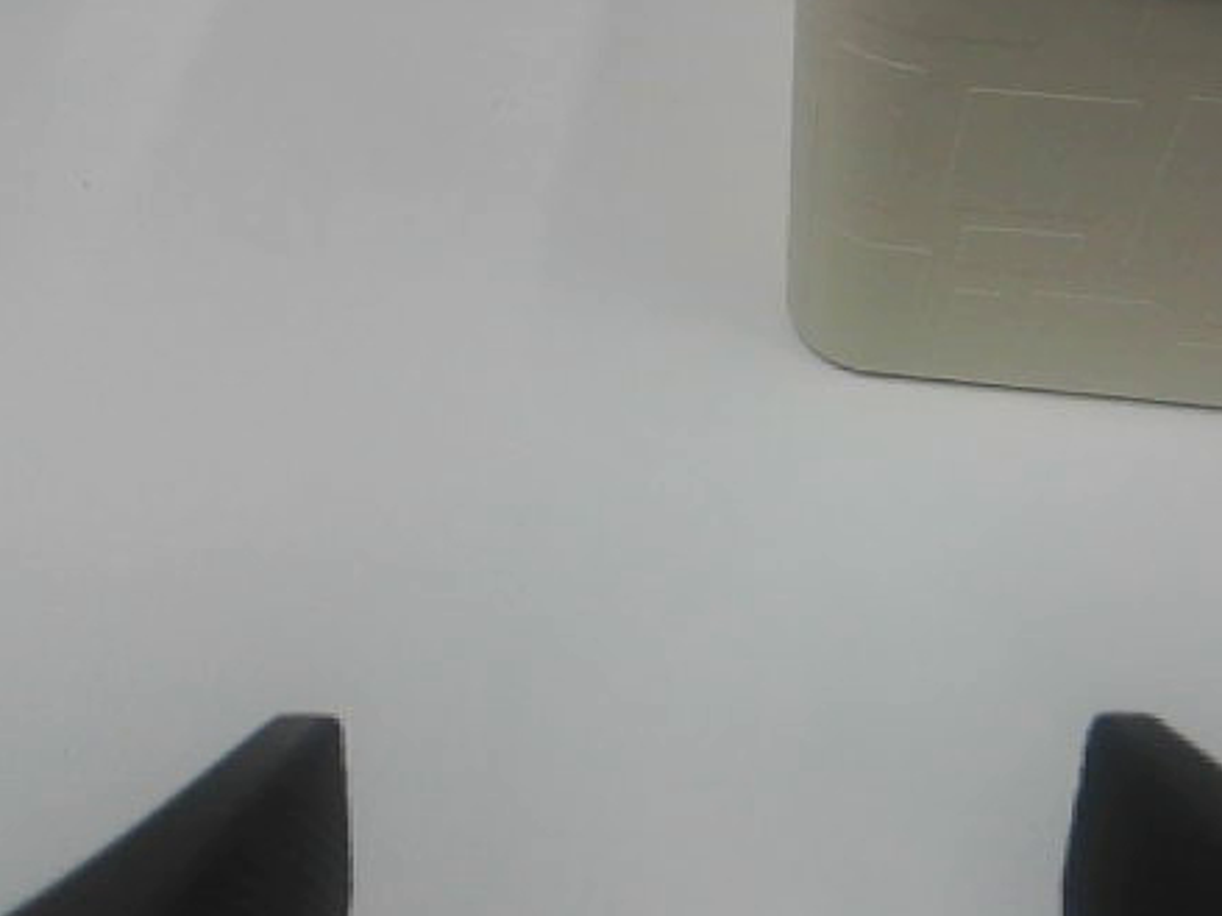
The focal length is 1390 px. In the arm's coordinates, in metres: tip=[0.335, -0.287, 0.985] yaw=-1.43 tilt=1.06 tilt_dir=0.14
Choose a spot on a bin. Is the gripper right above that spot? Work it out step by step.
Bin: pixel (1156, 146)
Going straight down, the gripper lands: below the picture
Error right in the picture ≈ 0.125 m
Error up in the picture ≈ 0.249 m
Picture right, in the arm's axes = (cos(yaw), sin(yaw)) = (cos(-1.43), sin(-1.43)) = (0.140, -0.990)
Picture up, in the arm's axes = (-sin(yaw), cos(yaw)) = (0.990, 0.140)
Move = error right * picture right + error up * picture up = 0.125 * (0.140, -0.990) + 0.249 * (0.990, 0.140) = (0.264, -0.089) m
Target = tip + move = (0.335, -0.287) + (0.264, -0.089) = (0.599, -0.376) m
Distance to move = sqrt(0.264^2 + (-0.089)^2) = 0.279 m
Lined up (within 0.02 m)? 0.279 >= 0.02, so no
